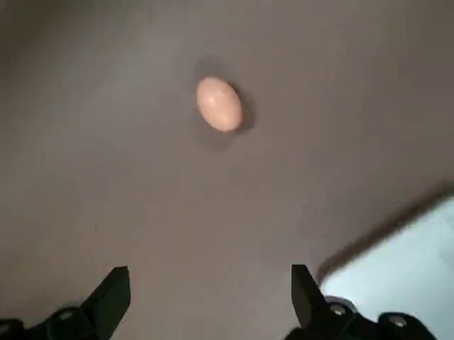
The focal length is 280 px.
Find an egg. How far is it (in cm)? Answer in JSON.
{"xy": [218, 100], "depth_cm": 26.8}
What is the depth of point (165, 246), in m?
0.355
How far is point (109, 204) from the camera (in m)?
0.348
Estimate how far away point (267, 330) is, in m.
0.373
